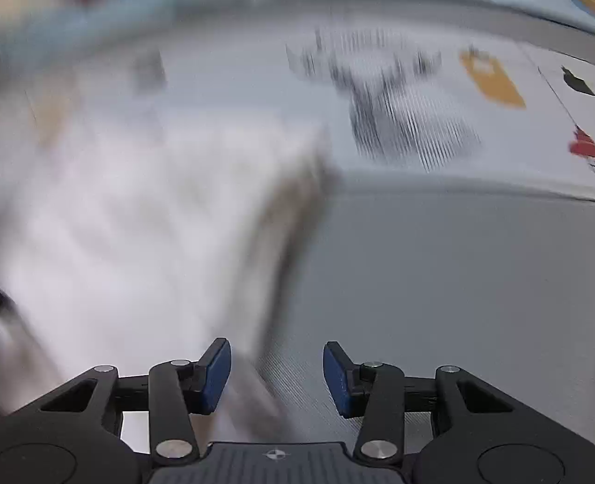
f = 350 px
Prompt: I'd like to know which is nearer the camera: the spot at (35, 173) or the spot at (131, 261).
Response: The spot at (131, 261) is nearer.

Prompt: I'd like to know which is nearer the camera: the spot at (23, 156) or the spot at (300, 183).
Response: The spot at (300, 183) is nearer.

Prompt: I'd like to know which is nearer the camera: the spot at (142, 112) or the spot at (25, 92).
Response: The spot at (142, 112) is nearer.

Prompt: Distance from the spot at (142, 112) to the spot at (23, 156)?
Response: It's about 8 inches.

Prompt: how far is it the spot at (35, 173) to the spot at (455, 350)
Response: I'd say 18 inches.

